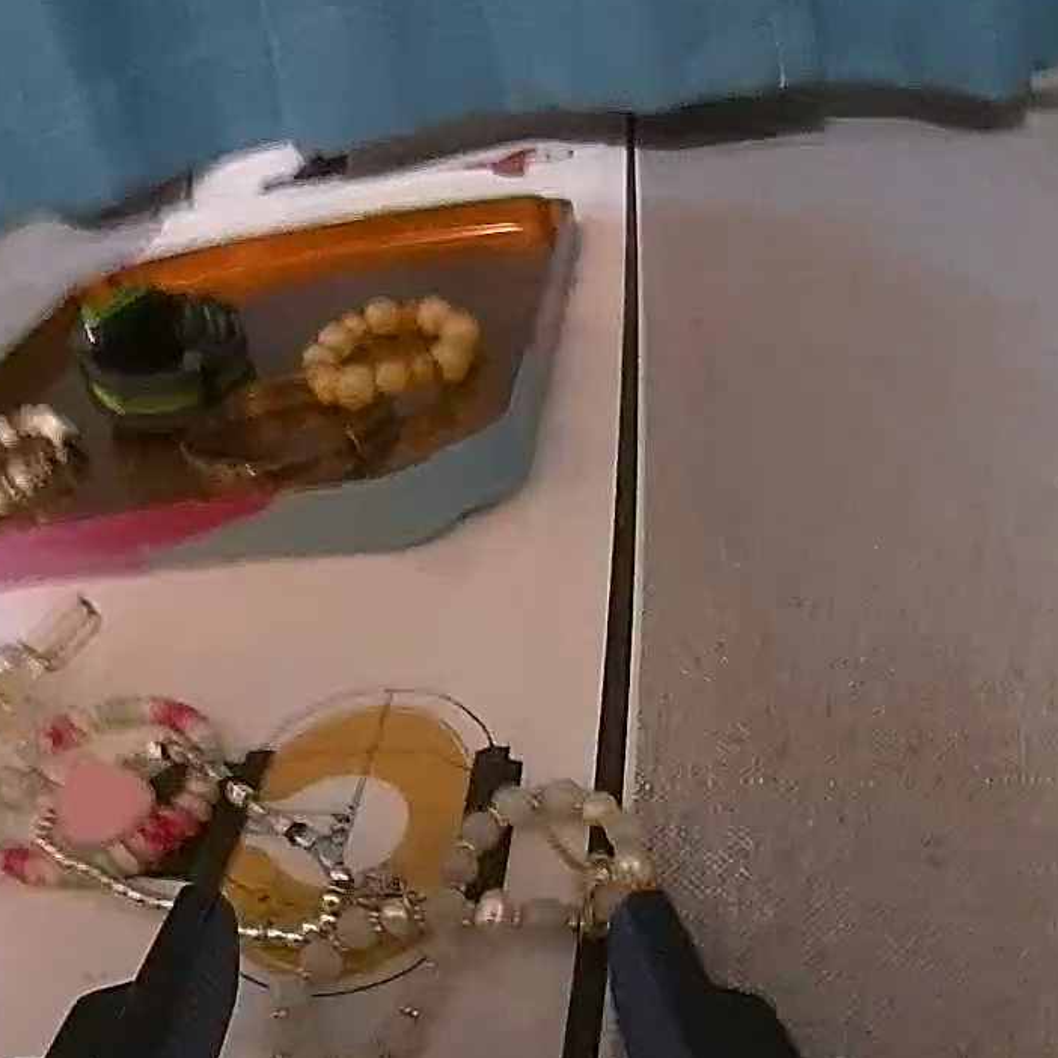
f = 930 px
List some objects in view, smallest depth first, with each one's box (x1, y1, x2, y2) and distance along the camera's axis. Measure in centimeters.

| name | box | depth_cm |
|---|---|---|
| white beaded bracelet | [443, 779, 657, 936] | 14.3 |
| brown bracelet | [179, 377, 396, 485] | 26.4 |
| yellow beaded bracelet | [301, 295, 481, 411] | 28.6 |
| black wristwatch | [72, 283, 253, 431] | 29.7 |

